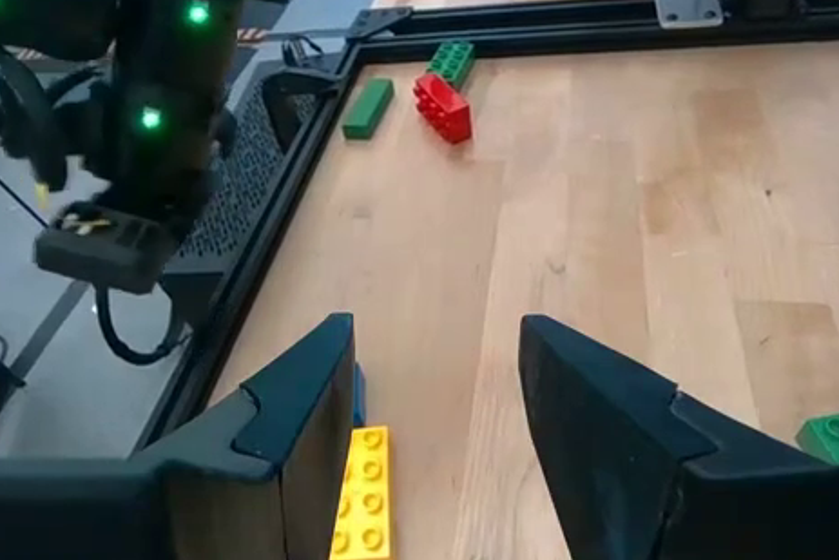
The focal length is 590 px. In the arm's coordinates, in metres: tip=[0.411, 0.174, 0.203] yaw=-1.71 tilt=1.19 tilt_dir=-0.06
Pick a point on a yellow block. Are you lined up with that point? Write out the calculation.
Yellow block: at (363, 495)
Going straight down, the gripper lands: below the picture
Error right in the picture ≈ -0.060 m
Error up in the picture ≈ 0.059 m
Picture right, in the arm's axes = (cos(yaw), sin(yaw)) = (cos(-1.71), sin(-1.71)) = (-0.139, -0.990)
Picture up, in the arm's axes = (-sin(yaw), cos(yaw)) = (0.990, -0.139)
Move = error right × picture right + error up × picture up = -0.060 × (-0.139, -0.990) + 0.059 × (0.990, -0.139) = (0.067, 0.051) m
New position = tip + move = (0.411, 0.174) + (0.067, 0.051) = (0.478, 0.225) m
Length of the move = √(0.067² + 0.051²) = 0.084 m
Lined up (within 0.02 m)? 0.084 ≥ 0.02, so no
